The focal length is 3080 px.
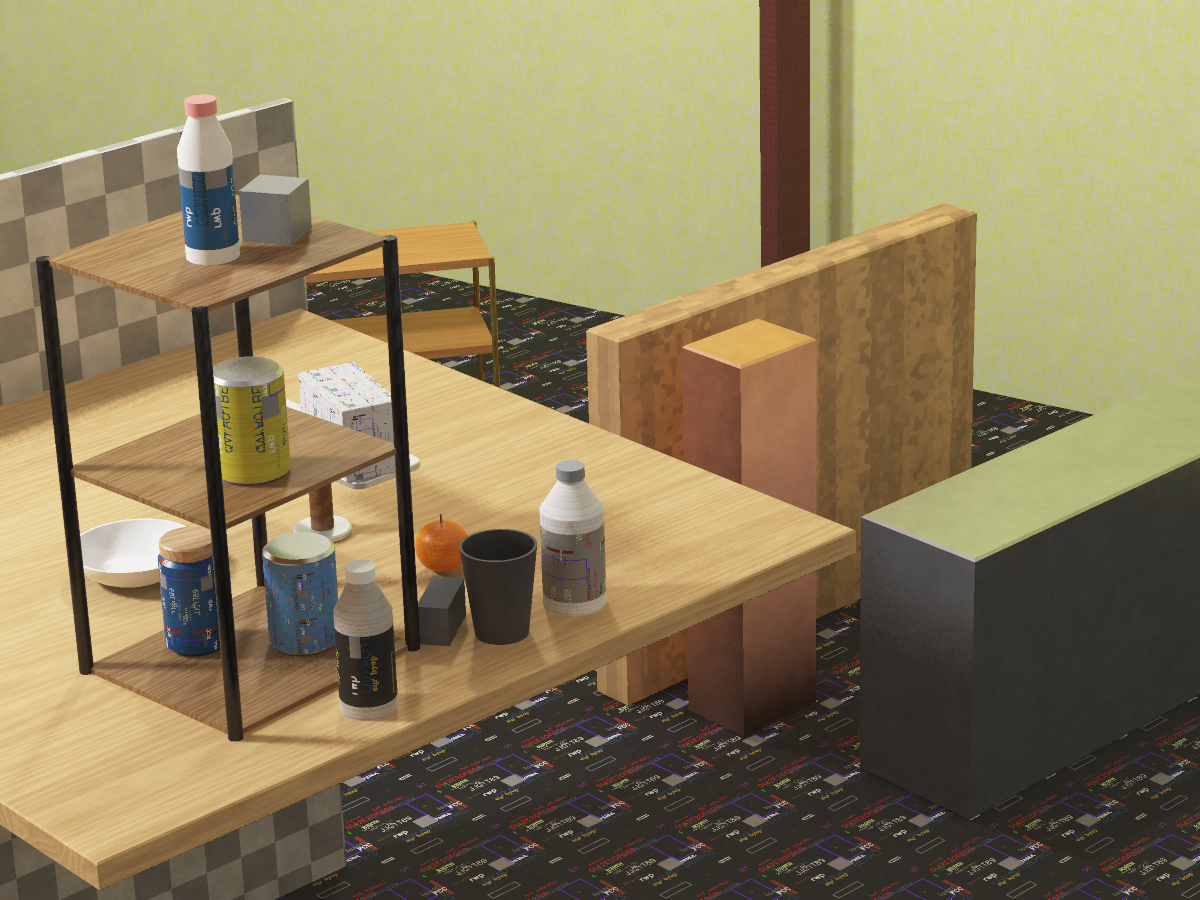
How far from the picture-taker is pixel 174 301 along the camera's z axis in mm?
2858

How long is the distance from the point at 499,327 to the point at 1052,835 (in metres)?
2.29

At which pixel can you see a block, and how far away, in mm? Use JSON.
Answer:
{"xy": [441, 610], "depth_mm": 3168}

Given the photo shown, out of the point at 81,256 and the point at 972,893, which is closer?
the point at 81,256

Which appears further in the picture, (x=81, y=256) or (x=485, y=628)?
(x=485, y=628)

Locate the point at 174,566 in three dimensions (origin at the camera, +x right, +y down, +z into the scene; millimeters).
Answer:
(-431, 118, 3120)

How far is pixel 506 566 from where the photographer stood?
3136 mm

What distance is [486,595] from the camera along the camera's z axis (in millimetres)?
3155

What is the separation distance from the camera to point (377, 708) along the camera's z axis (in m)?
3.04

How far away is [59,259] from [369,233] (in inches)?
11.84

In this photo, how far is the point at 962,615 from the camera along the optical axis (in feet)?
14.47

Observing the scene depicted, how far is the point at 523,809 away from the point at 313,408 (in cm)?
139.6

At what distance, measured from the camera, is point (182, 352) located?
3972 mm

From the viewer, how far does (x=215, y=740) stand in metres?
3.01

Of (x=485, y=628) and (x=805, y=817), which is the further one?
(x=805, y=817)

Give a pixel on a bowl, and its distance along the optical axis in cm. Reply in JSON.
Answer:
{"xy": [124, 551], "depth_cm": 339.8}

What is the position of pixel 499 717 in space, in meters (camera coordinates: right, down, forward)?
(-0.159, 0.422, 4.862)

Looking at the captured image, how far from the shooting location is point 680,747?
15.604 ft

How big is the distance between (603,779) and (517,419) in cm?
108.3
